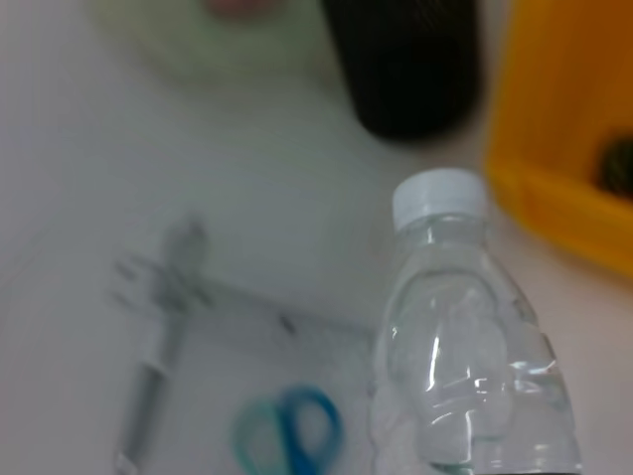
Q: nearer the camera? the trash can at (564, 198) or the pen holder at (410, 69)
Answer in JSON.
A: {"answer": "trash can"}
Q: nearer the camera? the point at (67, 356) or the point at (582, 53)
Answer in JSON.
A: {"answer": "point at (582, 53)"}
Q: nearer the camera? the point at (512, 79) or the point at (383, 24)
Answer in JSON.
A: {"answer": "point at (512, 79)"}
Q: nearer the camera? the point at (81, 353) or the point at (563, 107)
Answer in JSON.
A: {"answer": "point at (563, 107)"}
Q: For this image, determine the depth of the point at (350, 440). I need it in m. Answer in JSON.
A: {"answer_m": 0.285}
Q: Give the 3D distance separating the trash can at (564, 198) and the pen holder at (410, 69). I need it in m. Answer in JSON.
A: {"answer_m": 0.102}
Q: I'm wondering how far the point at (383, 24) is from the point at (512, 79). I need it in m. Answer in JSON.
A: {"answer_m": 0.068}
